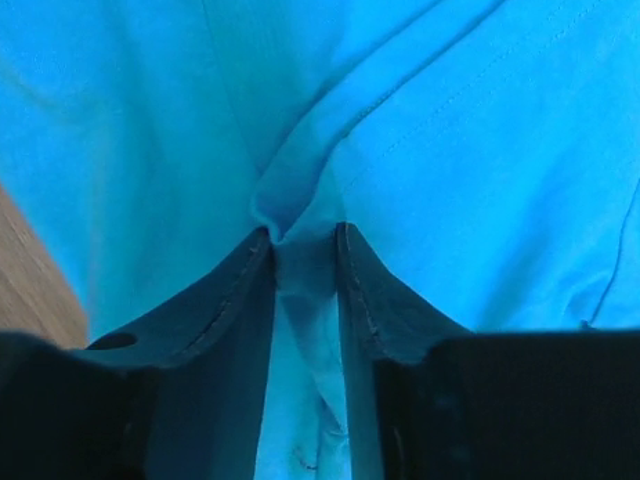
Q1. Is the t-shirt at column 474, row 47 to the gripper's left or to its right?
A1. right

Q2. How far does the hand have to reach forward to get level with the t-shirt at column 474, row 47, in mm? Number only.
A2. 36

